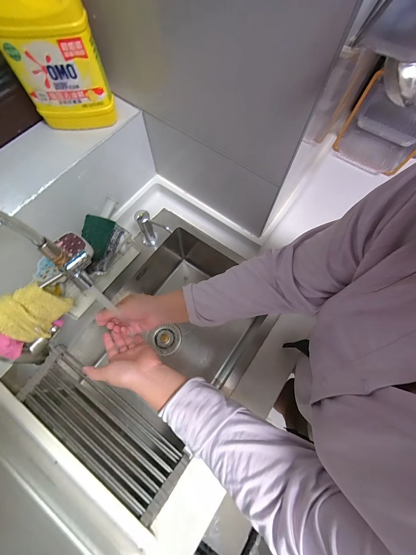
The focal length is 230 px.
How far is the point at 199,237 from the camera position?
68.6 cm

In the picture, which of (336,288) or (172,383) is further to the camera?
(172,383)

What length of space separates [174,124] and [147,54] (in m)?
0.121

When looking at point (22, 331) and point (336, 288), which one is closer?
point (336, 288)

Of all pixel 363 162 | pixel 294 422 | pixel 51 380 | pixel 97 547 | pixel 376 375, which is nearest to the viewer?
pixel 376 375

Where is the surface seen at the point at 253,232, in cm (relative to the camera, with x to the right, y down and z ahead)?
(12.3, -12.1, 62.8)

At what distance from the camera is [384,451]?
19.4 centimetres

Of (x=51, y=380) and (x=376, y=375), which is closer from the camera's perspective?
(x=376, y=375)

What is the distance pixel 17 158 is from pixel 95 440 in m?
0.613

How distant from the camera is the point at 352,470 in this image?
8.08 inches

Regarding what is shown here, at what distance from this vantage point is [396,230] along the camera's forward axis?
20.4cm

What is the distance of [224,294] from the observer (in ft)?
1.282

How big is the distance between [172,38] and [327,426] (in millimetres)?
615

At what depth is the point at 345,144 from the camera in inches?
30.57

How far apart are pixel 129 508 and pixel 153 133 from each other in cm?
80.3

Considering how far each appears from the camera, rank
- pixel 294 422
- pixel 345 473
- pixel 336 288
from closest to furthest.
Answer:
pixel 345 473 < pixel 336 288 < pixel 294 422

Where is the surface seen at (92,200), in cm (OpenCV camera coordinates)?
(-33.5, -22.4, 67.5)

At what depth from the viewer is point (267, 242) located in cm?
62.5

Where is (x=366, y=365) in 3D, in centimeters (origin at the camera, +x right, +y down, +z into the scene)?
(16.8, 9.3, 24.6)

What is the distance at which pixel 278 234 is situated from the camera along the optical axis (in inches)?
29.05

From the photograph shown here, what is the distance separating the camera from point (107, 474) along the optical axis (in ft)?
1.507

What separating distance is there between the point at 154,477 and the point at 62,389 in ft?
0.884

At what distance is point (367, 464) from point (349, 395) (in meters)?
0.066
